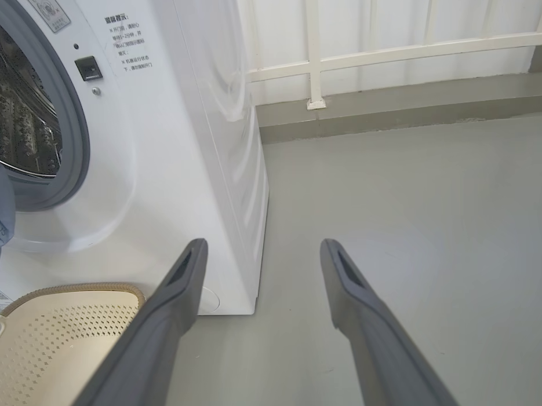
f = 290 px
The point at (512, 145) nearer to the lens than the point at (450, 288)? (Y/N) N
If you measured from the camera, would the point at (48, 87) or the point at (411, 25) be closer? the point at (48, 87)
Compute the depth of the point at (433, 280) in camera coordinates. Answer in mm. No need to be exact. approximately 536 millimeters
the point at (309, 336) or the point at (412, 62) nearer to camera the point at (309, 336)
What is the direct line distance between the point at (411, 25) and the point at (450, 288) (mm)? No need to be exact. approximately 834 millimeters
